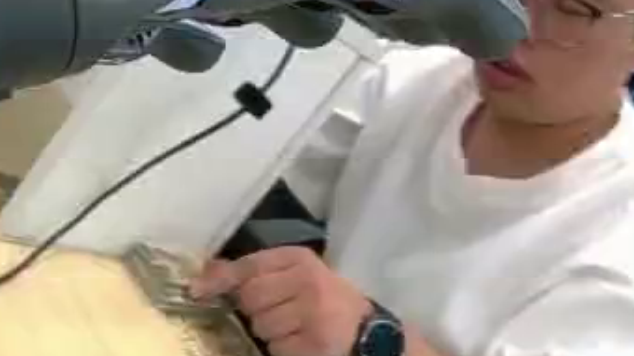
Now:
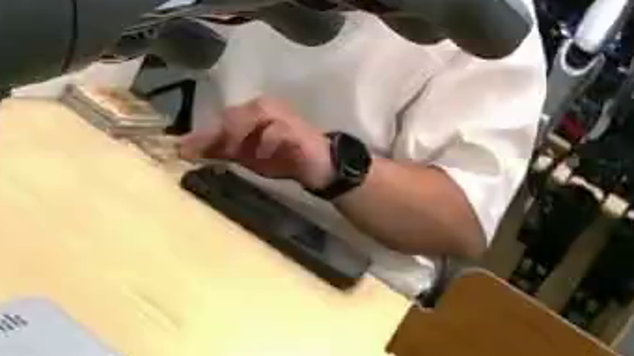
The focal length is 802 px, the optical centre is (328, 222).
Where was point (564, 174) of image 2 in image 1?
out of view
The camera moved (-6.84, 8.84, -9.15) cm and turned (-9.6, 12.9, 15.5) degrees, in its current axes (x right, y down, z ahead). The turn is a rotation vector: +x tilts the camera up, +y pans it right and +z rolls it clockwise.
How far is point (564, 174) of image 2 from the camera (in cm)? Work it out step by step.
Same point in image 1: out of view, so can't triangulate
Depth ≈ 217.9 cm
